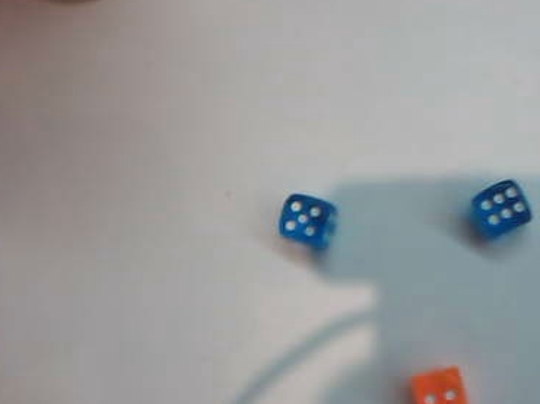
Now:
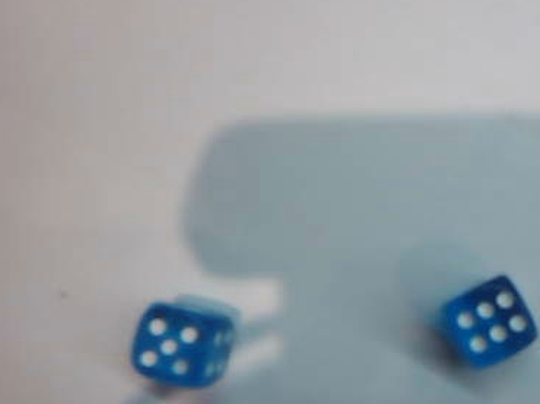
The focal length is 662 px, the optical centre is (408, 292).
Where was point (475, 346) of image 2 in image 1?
[491, 221]
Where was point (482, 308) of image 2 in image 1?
[496, 197]
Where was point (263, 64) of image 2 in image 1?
[360, 49]
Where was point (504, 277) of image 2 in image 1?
[510, 180]
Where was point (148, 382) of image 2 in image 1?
[286, 247]
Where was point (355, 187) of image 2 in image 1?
[417, 127]
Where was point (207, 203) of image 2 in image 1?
[322, 137]
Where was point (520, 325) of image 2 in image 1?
[520, 208]
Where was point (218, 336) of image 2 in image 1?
[330, 216]
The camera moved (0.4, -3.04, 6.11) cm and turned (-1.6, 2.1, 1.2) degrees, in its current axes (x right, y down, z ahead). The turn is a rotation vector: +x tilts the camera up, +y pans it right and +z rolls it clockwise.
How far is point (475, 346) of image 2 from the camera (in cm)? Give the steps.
In image 1: (491, 221)
Lens distortion: small
With the camera's turn undone = (491, 221) rotated by (1.6, -2.1, -1.2) degrees = (465, 201)
Parallax in y = 201 - 346 = -145 px
Pixels from centre = 201 - 292 = -91 px
Depth = (focal length * move down - pixels from centre * move ahead) / parallax = (662 * (-3.04) - (-91) * 6.11) / (-145) = (-2012.48 - (-556.01)) / (-145) = -1456.47 / (-145) = 10.0 cm
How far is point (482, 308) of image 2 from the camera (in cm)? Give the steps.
In image 1: (496, 197)
Lens distortion: small
With the camera's turn undone = (496, 197) rotated by (1.6, -2.1, -1.2) degrees = (470, 177)
Parallax in y = 177 - 308 = -131 px
Pixels from centre = 177 - 292 = -115 px
Depth = (focal length * move down - pixels from centre * move ahead) / parallax = (662 * (-3.04) - (-115) * 6.11) / (-131) = (-2012.48 - (-702.65)) / (-131) = -1309.83 / (-131) = 10.0 cm
